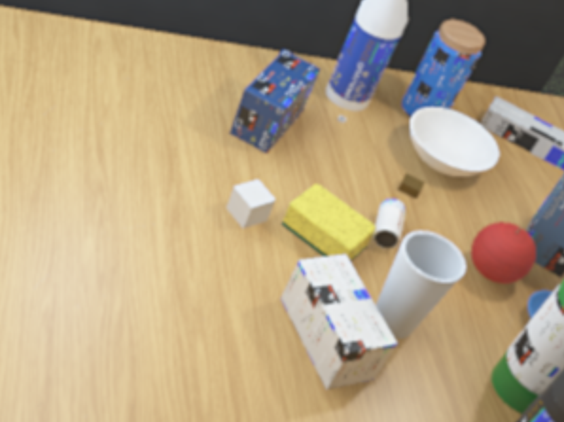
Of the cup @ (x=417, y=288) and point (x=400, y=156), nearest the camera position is the cup @ (x=417, y=288).
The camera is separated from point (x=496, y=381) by 0.985 m.
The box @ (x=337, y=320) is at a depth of 0.898 m.
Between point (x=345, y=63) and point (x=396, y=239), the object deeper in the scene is point (x=345, y=63).
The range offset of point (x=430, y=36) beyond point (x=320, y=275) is 0.641 m.
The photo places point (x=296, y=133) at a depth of 1.217 m.
